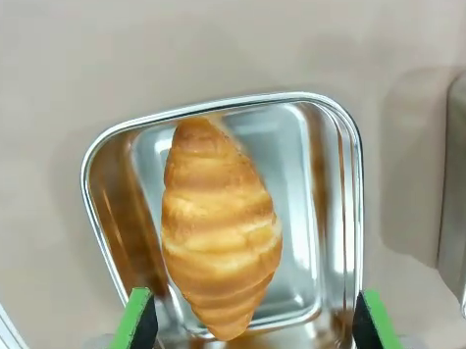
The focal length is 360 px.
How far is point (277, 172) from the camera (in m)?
0.211
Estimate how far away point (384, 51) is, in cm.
19.3
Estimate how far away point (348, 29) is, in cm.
18.6
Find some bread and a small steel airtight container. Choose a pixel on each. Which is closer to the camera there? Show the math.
Bread: at (222, 226), depth ≈ 17.7 cm
Small steel airtight container: at (226, 104), depth ≈ 14.4 cm
Depths: 14.4 < 17.7
Closer to the camera: small steel airtight container
